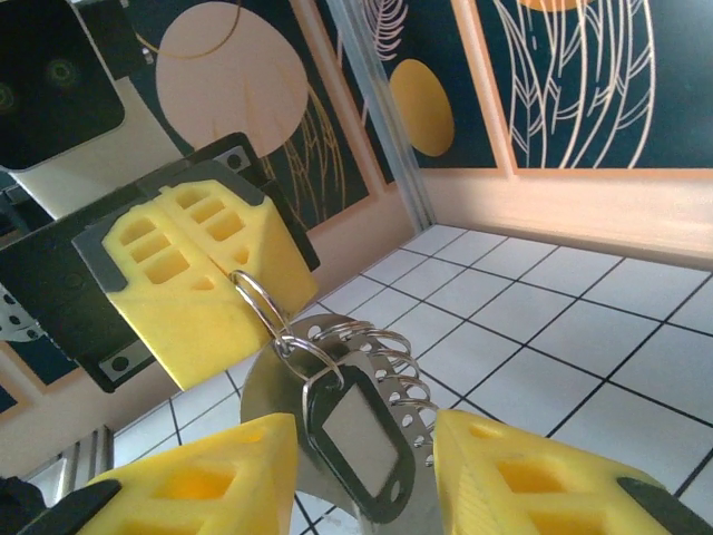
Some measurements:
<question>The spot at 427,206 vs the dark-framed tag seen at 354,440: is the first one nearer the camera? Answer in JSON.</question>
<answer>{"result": false}</answer>
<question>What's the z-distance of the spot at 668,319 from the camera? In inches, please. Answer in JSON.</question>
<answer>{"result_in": 18.0}</answer>
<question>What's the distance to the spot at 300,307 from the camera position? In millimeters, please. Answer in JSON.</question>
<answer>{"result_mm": 122}</answer>
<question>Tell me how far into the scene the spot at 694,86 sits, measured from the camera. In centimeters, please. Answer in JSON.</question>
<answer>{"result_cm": 43.6}</answer>
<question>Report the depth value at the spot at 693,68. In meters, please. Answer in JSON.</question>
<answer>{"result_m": 0.429}</answer>
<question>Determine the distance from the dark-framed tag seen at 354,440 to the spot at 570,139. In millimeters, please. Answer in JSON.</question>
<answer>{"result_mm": 592}</answer>
